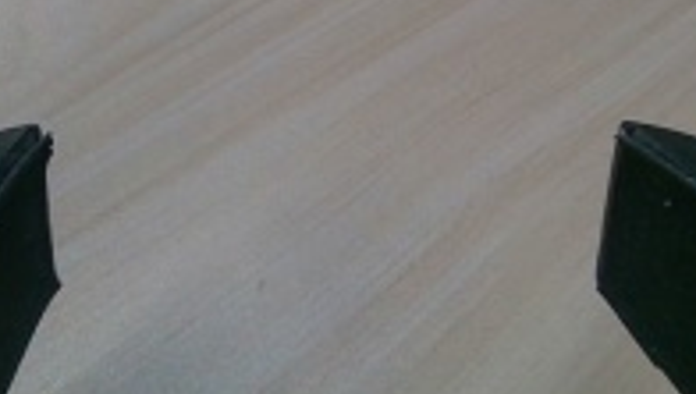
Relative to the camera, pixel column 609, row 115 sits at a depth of 20.6 cm.
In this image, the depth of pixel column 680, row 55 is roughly 22.7 cm.
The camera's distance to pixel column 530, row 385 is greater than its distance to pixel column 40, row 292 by 6.3 cm.
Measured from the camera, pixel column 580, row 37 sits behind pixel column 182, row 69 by 4.3 cm.
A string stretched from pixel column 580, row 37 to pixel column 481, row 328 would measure 10.0 cm.
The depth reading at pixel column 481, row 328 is 16.2 cm.
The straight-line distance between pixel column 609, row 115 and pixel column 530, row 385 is 8.1 cm.
